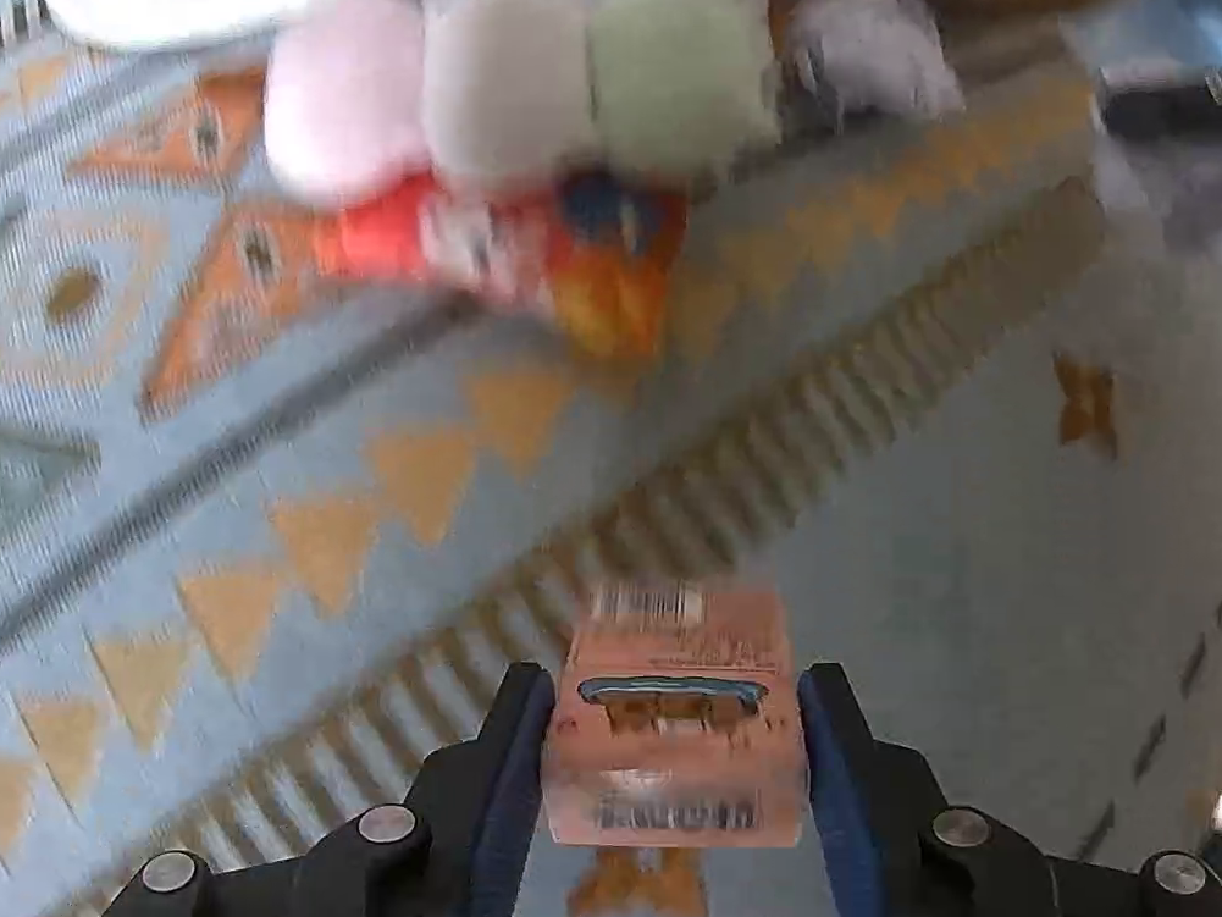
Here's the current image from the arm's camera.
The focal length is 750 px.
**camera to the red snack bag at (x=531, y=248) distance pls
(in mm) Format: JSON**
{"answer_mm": 161}

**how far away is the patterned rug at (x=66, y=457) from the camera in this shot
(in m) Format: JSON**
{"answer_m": 0.123}

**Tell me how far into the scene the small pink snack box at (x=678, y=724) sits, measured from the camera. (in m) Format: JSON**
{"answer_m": 0.102}

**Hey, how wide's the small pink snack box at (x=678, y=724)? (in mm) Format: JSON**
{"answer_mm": 35}

